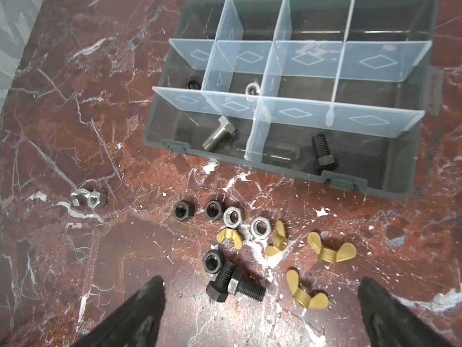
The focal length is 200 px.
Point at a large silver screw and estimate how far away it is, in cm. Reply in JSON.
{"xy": [226, 128], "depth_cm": 25.0}
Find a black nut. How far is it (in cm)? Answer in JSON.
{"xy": [213, 259], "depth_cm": 24.8}
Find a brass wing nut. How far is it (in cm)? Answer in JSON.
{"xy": [346, 253], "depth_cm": 19.8}
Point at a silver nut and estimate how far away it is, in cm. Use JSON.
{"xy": [97, 198], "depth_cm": 30.4}
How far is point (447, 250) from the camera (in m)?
0.189
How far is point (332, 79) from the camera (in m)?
0.245
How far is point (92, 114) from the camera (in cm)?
35.6
